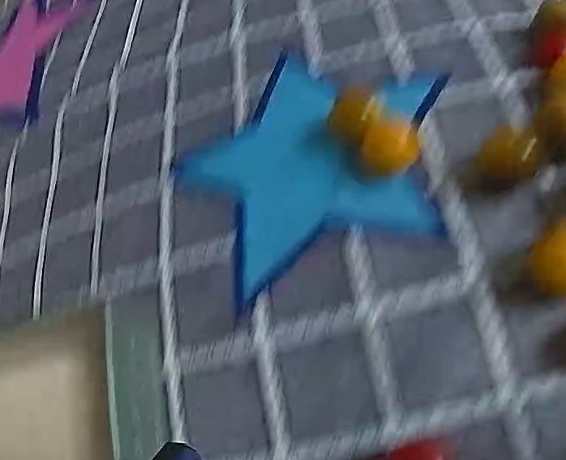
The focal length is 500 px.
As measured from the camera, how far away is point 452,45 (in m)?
0.214

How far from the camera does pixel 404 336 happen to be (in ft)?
0.520

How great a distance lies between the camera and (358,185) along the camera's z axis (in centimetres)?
19.2

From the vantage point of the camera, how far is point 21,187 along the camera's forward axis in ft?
0.882

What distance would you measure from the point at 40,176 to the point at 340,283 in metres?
0.193

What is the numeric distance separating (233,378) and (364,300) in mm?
54

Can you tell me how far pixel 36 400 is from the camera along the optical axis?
195mm

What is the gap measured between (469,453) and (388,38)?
0.617ft

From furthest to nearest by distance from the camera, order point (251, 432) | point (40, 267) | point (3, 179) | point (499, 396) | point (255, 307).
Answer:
point (3, 179) → point (40, 267) → point (255, 307) → point (251, 432) → point (499, 396)

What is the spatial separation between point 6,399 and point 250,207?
0.482 feet

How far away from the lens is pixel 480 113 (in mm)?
191

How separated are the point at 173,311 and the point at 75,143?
5.29 inches

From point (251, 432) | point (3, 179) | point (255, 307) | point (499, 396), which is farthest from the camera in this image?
point (3, 179)

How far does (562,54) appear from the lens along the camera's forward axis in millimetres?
178

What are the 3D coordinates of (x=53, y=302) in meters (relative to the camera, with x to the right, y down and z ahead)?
(-0.111, 0.029, 0.219)

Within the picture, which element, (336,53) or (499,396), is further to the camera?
(336,53)

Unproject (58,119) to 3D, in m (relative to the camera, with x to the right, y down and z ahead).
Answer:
(-0.142, -0.071, 0.286)

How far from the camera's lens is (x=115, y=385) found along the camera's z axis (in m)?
0.148

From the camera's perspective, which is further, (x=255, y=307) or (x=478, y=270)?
(x=255, y=307)

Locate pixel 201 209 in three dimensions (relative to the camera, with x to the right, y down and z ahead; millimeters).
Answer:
(-35, -9, 212)

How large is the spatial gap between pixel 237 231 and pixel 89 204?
9.0cm

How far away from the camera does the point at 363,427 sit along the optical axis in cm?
14.9

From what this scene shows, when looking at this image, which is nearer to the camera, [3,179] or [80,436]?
[80,436]
